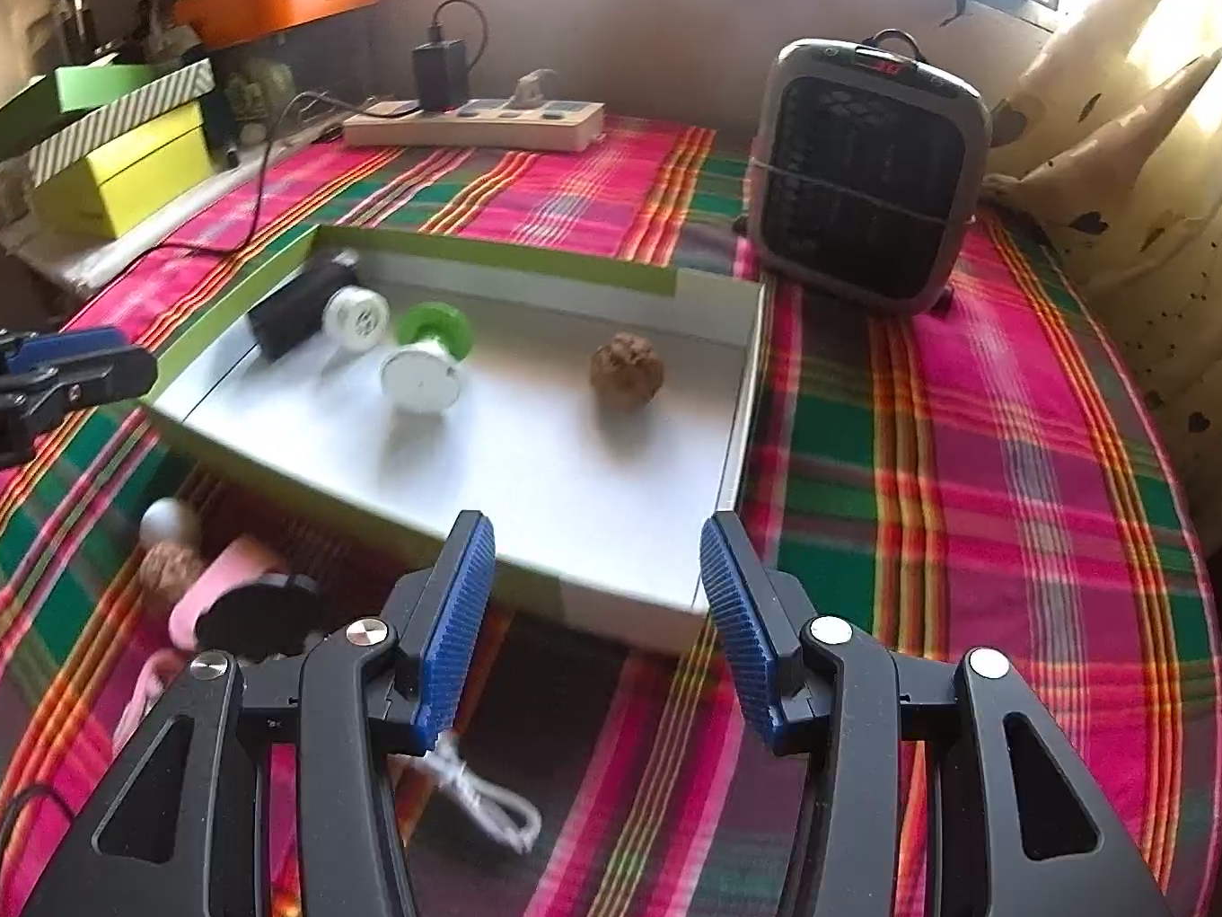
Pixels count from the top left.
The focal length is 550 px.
Prompt: If the spool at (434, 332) is handed over to where the walnut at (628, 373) sits, which way does it travel in the image, right or left?
Response: Right.

Prompt: If this camera image were flipped horizontally twice, which side of the spool would the walnut be on: right or left?
Response: Right.

